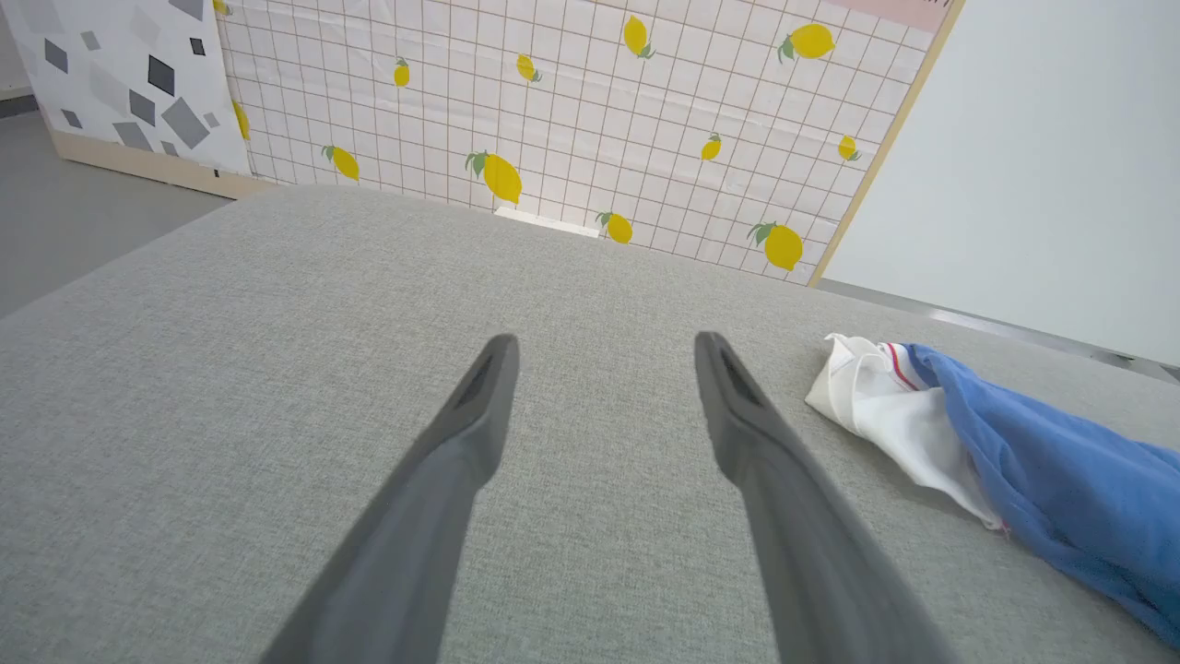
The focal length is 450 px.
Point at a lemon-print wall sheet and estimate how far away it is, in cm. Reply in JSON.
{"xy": [669, 123], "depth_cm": 81.1}
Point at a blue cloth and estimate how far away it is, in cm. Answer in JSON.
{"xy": [1079, 482], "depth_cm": 19.1}
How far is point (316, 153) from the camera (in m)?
0.94
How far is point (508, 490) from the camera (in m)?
0.19
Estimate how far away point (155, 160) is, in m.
1.01
